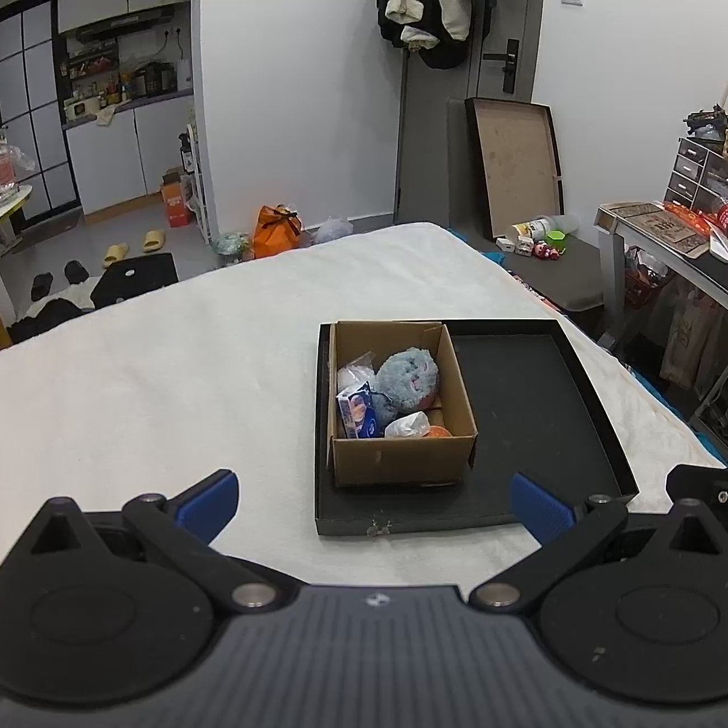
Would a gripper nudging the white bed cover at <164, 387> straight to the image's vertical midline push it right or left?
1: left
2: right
2
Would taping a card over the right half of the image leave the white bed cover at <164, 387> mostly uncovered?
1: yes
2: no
1
